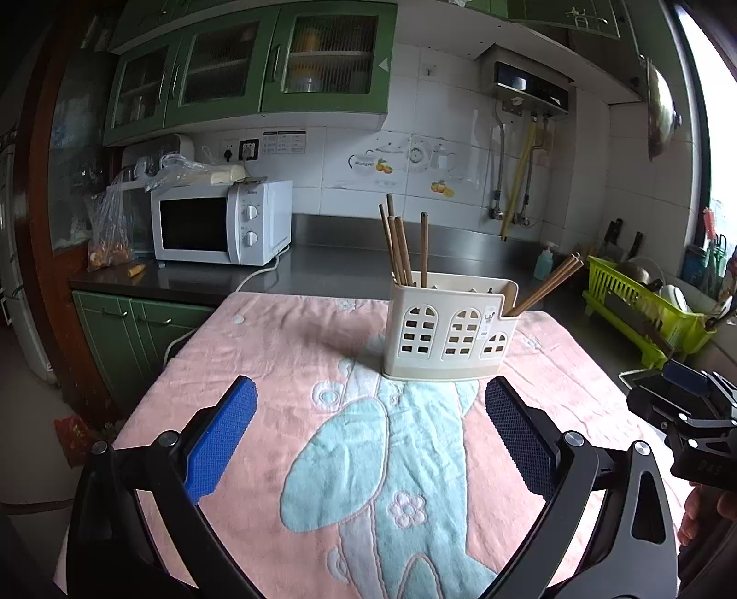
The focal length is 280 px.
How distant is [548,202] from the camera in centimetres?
104.5

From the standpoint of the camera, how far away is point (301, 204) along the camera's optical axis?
3.502ft

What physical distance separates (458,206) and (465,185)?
0.315 feet

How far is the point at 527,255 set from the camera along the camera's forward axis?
1.153 m

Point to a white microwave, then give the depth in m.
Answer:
(221, 221), 0.727 m

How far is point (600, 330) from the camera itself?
63.3cm

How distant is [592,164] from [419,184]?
795 mm

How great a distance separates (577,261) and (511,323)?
135 mm

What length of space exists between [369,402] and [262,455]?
15.3cm

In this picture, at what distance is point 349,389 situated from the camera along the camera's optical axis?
0.370 metres

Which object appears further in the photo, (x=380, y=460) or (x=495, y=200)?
(x=495, y=200)

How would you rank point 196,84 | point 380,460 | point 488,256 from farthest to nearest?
point 488,256 → point 196,84 → point 380,460

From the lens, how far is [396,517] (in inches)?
8.18

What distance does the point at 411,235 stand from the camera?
1.121m

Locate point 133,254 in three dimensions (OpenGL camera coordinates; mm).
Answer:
(-892, 164, -776)

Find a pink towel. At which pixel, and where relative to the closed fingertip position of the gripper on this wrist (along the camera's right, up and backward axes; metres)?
(286, 364), offset (-0.125, -0.064, -0.268)

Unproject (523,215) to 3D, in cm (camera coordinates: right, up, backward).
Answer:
(65.4, 35.6, -106.8)

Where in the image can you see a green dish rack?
(645, 309)

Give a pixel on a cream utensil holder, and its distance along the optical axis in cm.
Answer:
(449,330), 36.7 cm

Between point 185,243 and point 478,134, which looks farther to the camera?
point 478,134

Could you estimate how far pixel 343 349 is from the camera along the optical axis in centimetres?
45.4
